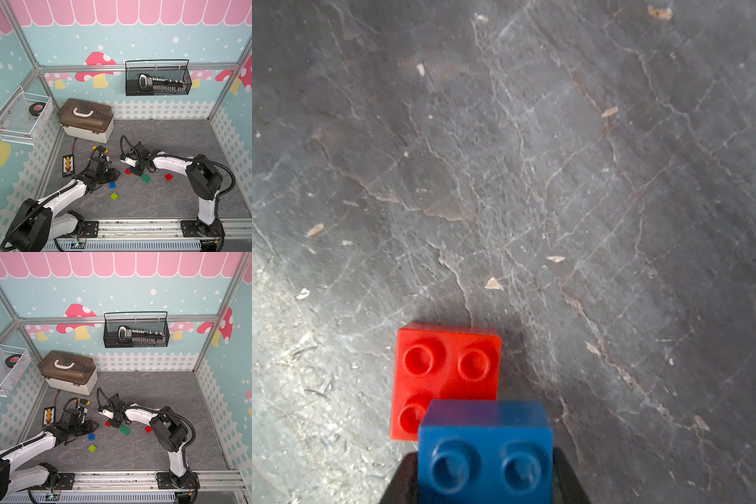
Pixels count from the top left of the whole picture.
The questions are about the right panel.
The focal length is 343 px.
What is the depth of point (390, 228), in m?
0.123
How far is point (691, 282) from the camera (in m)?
0.126
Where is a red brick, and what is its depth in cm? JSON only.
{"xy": [448, 361], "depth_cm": 10.4}
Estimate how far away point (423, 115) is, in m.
0.124
